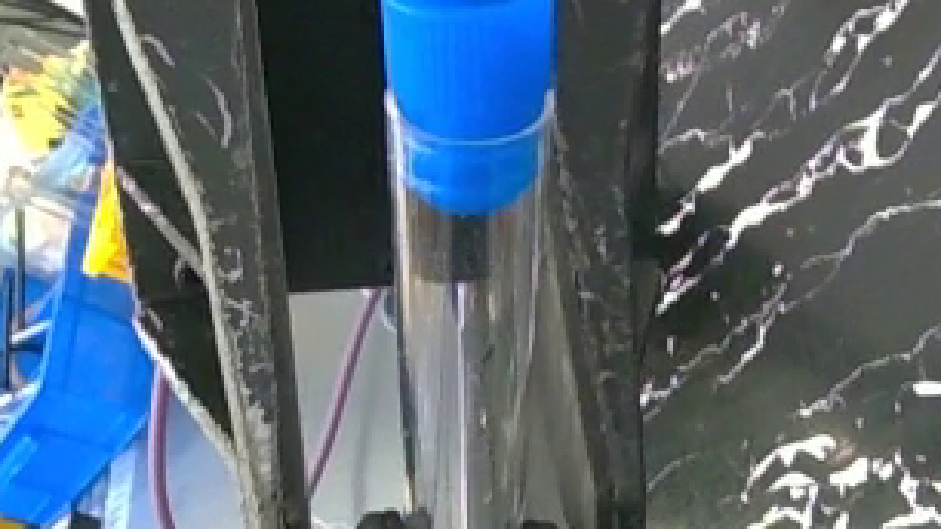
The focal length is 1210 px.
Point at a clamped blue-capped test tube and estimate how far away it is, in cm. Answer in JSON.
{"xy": [465, 16], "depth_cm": 9.4}
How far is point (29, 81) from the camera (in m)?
1.096
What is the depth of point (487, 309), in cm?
11.3
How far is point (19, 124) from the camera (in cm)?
113.7
